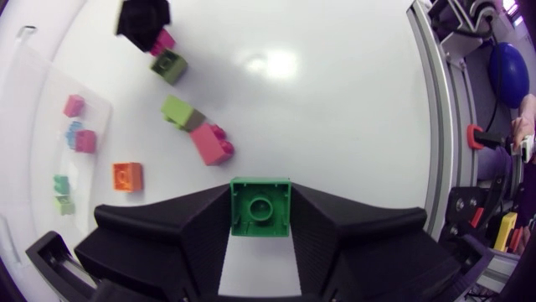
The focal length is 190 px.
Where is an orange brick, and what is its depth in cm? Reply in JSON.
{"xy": [128, 177], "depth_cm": 16.7}
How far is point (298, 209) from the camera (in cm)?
8.1
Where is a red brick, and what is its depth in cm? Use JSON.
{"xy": [211, 145], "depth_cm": 15.1}
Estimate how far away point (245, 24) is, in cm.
20.4
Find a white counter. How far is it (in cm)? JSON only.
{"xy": [335, 126], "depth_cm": 17.6}
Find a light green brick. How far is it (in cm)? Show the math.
Position in the image: (177, 111)
Edge pixels: (175, 125), (188, 104)
Apparent span = sqrt((188 - 175)**2 + (125 - 104)**2) = 25 px
Actual span ~ 2.2 cm
Depth = focal length * actual span / apparent span = 190 * 2.2 / 25 = 16.7 cm
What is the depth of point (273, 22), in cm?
20.1
